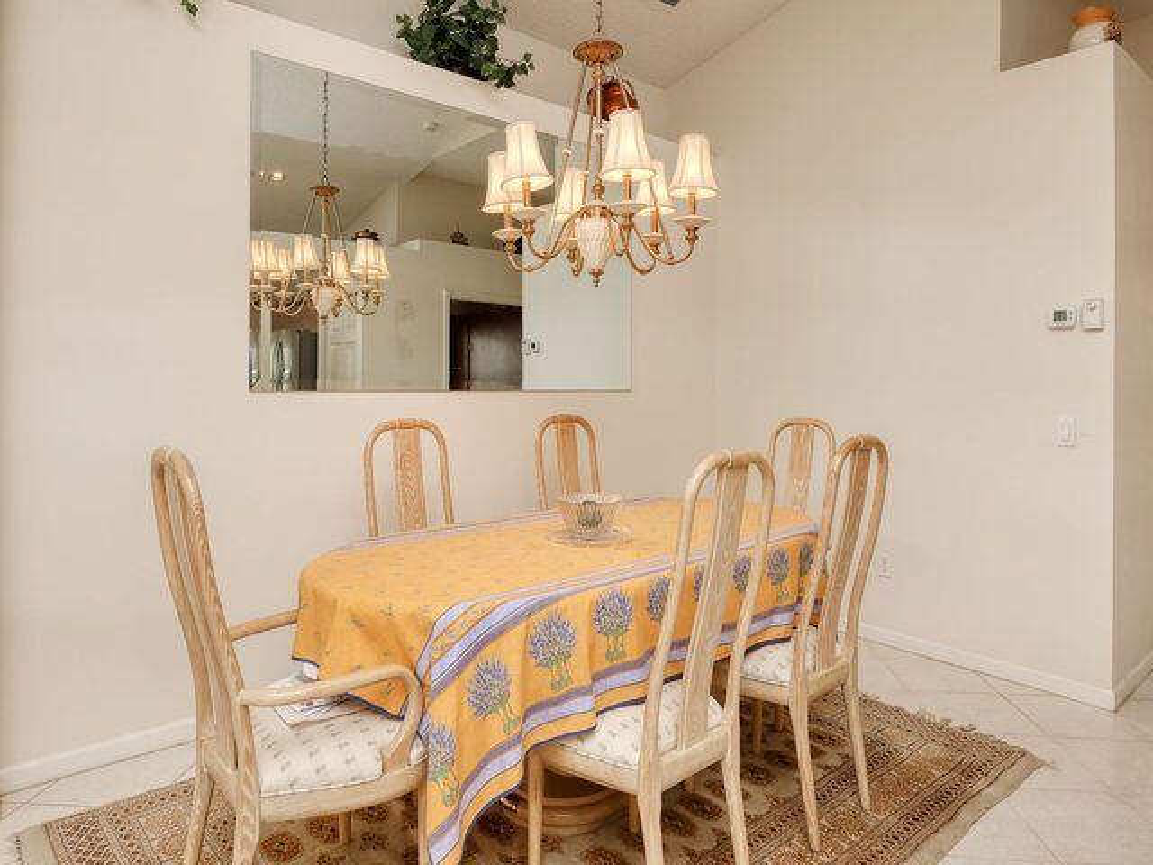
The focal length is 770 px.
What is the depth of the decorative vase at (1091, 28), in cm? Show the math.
Edge pixels: (1069, 37), (1120, 37)
Physical size: about 20.5 cm
Apparent size = 1120 - 1069 = 51 px
Distance from the camera = focal length * physical size / apparent size = 770 * 20.5 / 51 = 309.5 cm
